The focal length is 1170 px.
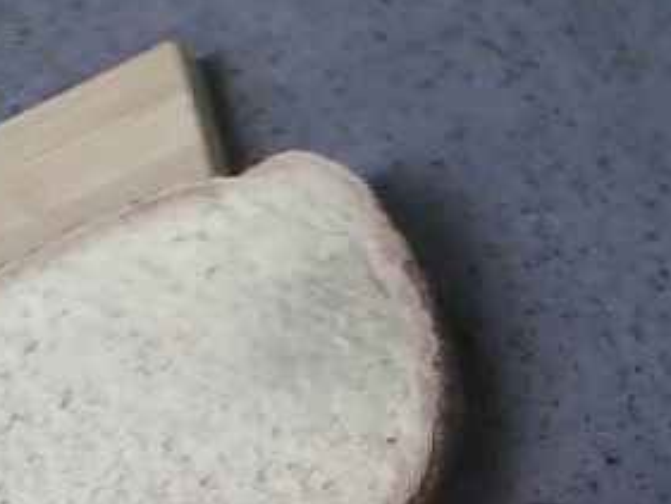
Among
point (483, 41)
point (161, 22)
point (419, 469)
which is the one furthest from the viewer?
point (161, 22)

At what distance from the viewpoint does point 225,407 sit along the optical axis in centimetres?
24.9

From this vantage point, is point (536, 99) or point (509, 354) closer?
point (509, 354)

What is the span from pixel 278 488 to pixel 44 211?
0.390ft

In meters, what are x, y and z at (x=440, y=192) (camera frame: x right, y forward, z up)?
(0.026, 0.293, 0.015)

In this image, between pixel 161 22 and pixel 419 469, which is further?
pixel 161 22

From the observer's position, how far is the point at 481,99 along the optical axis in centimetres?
30.1

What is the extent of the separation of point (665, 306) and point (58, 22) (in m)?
0.210

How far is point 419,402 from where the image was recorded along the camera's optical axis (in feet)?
0.764

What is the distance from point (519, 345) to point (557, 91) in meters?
0.067

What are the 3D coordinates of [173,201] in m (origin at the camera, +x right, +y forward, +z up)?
(-0.039, 0.278, 0.012)

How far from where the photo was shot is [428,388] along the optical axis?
9.20 inches

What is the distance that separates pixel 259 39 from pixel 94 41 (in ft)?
0.187

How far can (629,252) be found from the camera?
0.268 meters

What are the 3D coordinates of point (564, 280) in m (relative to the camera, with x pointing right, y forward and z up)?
(0.052, 0.270, -0.007)

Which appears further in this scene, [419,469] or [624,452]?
[624,452]

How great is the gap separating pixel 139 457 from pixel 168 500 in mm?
13

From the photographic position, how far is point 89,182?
1.026 feet

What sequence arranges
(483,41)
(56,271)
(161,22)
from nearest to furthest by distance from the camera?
(56,271) → (483,41) → (161,22)

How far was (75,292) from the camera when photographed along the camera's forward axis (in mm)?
277

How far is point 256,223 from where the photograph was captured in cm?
26.7

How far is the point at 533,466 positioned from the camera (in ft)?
0.829

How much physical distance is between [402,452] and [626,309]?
0.065 meters
